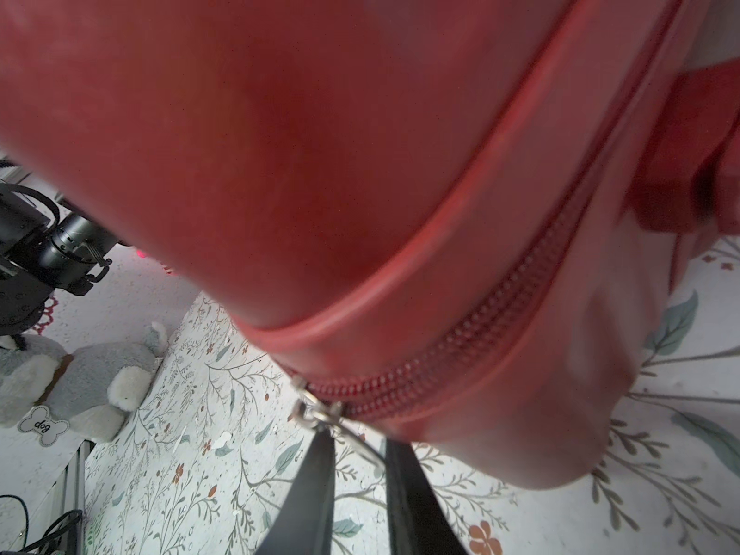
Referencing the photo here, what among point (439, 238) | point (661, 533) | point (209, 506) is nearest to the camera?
point (439, 238)

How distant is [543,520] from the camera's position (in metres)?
0.136

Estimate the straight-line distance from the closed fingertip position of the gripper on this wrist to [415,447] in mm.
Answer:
105

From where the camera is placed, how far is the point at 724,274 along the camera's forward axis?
0.143 m

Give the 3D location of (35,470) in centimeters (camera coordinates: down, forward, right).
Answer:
(33.7, 56.5, -62.7)

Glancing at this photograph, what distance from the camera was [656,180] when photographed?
8.6 centimetres

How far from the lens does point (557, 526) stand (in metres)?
0.132

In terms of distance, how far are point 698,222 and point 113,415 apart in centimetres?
69.6

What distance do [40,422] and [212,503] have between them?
0.380 m

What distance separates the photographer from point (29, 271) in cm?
34.8

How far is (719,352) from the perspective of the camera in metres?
0.131

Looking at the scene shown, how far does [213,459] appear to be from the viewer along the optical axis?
0.305 metres

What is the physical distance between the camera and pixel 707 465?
0.117m

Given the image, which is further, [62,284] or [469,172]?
[62,284]

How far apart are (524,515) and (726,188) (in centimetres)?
13.5

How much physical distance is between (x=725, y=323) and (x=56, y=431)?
719mm

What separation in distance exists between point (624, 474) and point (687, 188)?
0.107 metres

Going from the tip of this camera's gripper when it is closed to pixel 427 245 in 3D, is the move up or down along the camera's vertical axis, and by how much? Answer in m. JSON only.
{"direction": "up", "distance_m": 0.053}

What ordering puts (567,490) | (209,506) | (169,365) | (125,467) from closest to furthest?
(567,490) → (209,506) → (125,467) → (169,365)

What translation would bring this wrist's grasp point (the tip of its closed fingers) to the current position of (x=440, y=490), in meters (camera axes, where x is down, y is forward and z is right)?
(0.055, 0.071, 0.039)

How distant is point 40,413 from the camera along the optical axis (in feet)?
1.435

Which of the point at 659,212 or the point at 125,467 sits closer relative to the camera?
the point at 659,212

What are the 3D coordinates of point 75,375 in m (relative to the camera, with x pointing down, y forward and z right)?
(0.142, 0.466, -0.457)

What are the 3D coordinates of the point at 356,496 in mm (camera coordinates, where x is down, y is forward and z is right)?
(126, 194, -9)

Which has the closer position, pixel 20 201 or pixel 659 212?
pixel 659 212

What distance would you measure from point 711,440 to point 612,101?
135 mm

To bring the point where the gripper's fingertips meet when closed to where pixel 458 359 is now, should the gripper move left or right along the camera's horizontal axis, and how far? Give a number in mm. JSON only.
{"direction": "right", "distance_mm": 18}
